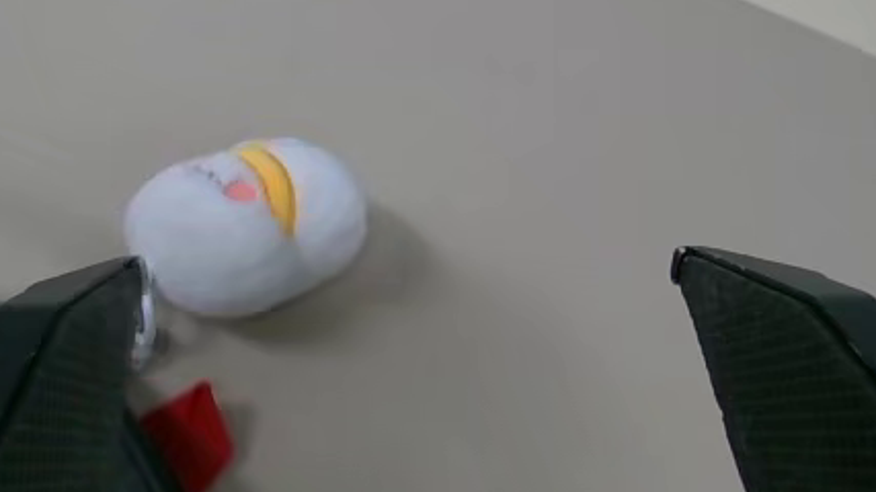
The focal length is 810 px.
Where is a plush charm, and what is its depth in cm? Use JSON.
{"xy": [239, 228], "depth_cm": 21.0}
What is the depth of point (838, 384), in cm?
7.1
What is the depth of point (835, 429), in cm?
7.2
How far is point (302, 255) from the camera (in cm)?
22.2
